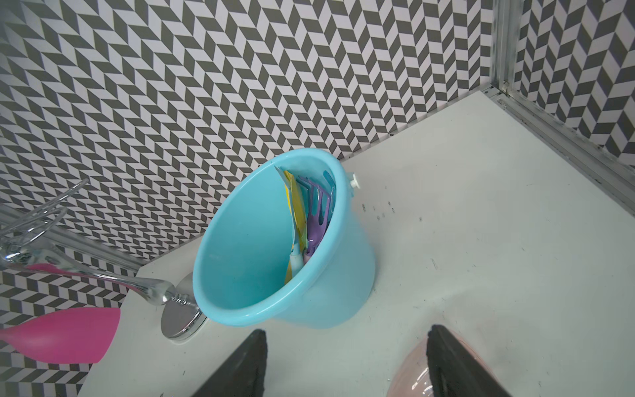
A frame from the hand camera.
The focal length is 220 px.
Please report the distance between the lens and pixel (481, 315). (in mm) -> 273 mm
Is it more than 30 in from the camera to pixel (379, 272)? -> No
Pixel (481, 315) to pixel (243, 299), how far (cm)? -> 30.0 cm
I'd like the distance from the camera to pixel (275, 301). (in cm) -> 19.6 cm
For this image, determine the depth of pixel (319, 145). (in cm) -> 55.9 cm
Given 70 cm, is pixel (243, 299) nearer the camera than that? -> Yes
